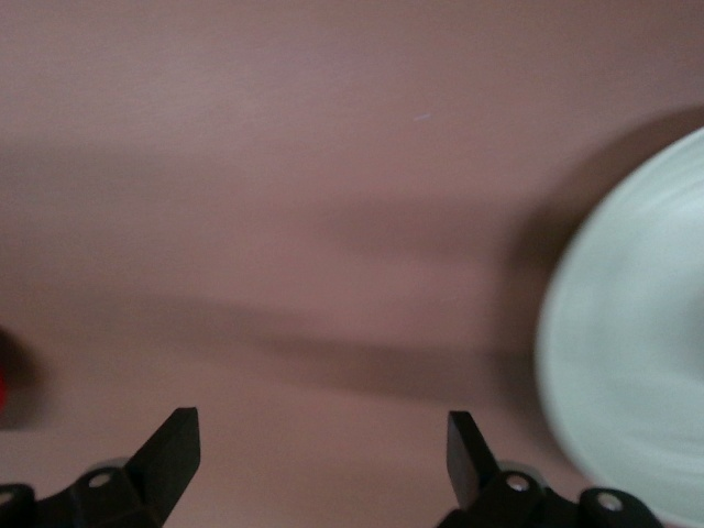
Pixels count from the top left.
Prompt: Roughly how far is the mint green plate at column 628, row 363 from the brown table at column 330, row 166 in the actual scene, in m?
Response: 0.198 m

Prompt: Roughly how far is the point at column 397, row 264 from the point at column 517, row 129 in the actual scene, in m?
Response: 0.095 m

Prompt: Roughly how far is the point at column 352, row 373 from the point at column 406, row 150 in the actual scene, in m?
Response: 0.134 m

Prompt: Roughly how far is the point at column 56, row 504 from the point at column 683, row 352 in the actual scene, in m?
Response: 0.286 m

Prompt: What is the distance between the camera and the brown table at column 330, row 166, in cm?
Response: 23.0 cm

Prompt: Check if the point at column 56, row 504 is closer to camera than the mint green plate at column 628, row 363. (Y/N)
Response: Y

